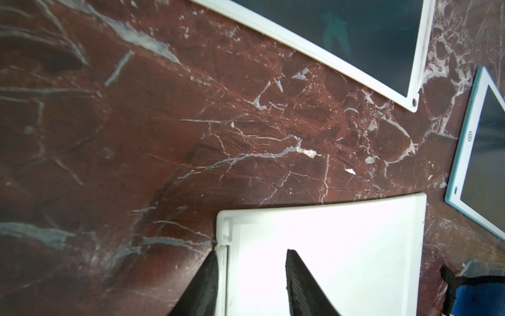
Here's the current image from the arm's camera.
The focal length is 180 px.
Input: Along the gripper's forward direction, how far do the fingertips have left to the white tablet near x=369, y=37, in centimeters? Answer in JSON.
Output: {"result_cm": 12.2}
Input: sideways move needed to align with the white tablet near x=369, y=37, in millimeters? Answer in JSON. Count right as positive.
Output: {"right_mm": 104}
